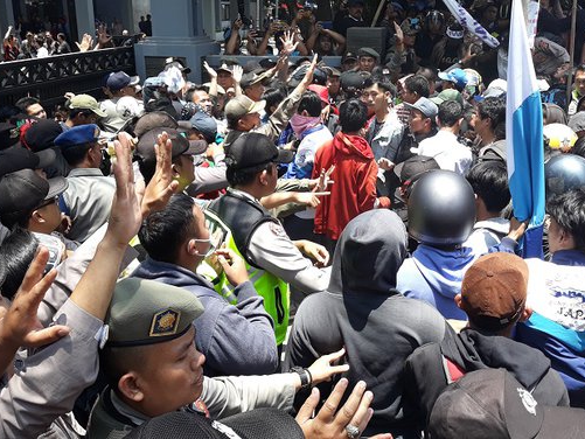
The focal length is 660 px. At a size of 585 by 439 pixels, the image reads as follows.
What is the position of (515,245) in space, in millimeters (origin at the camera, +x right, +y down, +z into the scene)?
(1217, 143, 3570)

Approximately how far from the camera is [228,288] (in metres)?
2.88

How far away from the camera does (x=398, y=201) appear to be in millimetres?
5874

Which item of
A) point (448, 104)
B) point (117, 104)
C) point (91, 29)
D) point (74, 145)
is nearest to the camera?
point (74, 145)

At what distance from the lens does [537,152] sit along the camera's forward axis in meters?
3.59

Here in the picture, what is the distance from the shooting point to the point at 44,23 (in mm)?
24673

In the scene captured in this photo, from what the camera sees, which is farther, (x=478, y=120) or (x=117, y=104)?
(x=117, y=104)

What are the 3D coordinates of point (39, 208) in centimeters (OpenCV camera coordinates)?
(-133, -6, 346)

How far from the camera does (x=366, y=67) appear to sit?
10080 millimetres

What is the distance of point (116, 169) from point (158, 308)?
0.39 metres

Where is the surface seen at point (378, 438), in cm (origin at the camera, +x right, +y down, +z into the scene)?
(23, 58, 174)

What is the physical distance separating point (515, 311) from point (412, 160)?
247 cm

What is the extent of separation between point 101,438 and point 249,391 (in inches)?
21.6

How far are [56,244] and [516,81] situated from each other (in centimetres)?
266

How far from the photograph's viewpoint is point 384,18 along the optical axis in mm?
13944

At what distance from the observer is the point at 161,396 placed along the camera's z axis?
69.6 inches

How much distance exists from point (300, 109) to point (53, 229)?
3.05 metres

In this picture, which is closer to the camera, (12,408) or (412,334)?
(12,408)

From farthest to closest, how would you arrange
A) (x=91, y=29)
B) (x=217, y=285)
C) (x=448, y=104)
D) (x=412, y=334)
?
1. (x=91, y=29)
2. (x=448, y=104)
3. (x=217, y=285)
4. (x=412, y=334)

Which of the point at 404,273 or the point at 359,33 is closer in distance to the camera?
the point at 404,273

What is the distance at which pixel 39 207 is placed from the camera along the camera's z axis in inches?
136

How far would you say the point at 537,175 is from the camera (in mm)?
3514

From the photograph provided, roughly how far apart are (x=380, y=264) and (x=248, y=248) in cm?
85
